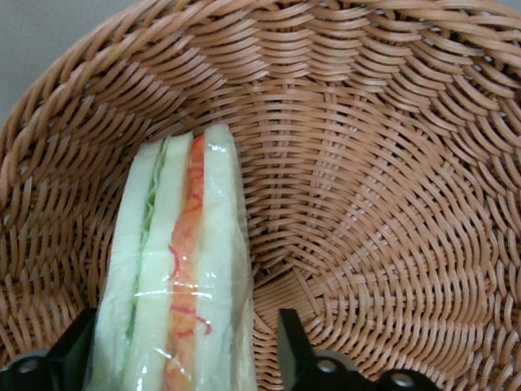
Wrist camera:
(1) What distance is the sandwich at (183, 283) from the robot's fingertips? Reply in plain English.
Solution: The gap from the gripper tips to the sandwich at (183, 283) is around 1.4 inches.
